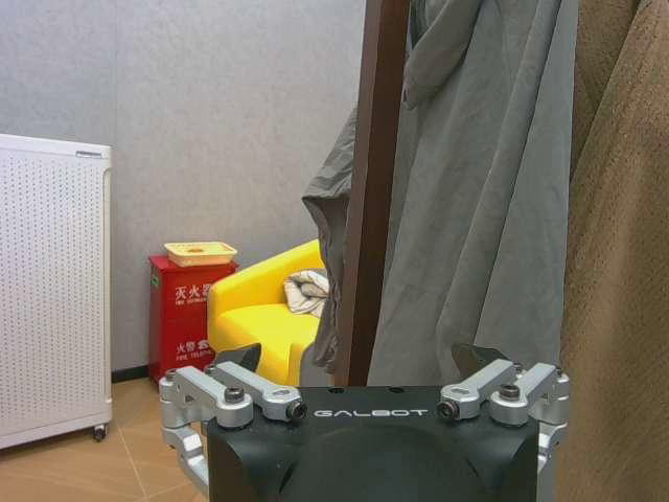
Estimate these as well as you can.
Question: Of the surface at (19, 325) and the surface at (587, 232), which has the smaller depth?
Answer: surface at (587, 232)

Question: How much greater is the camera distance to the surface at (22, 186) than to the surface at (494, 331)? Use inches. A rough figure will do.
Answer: 38

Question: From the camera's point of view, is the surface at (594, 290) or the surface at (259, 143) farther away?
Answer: surface at (259, 143)

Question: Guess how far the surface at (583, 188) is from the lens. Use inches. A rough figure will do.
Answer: 12

